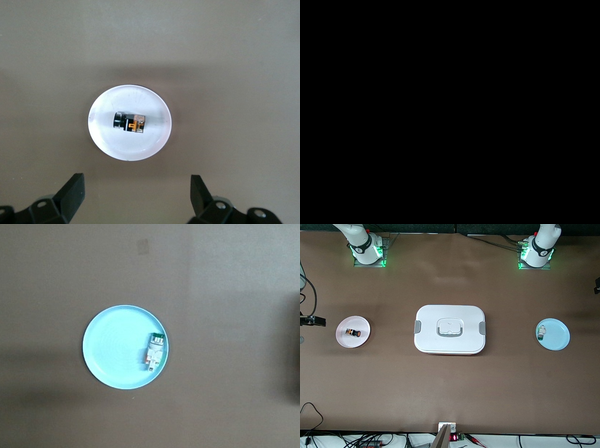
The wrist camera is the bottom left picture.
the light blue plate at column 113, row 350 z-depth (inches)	24.6
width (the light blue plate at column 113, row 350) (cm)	18.9
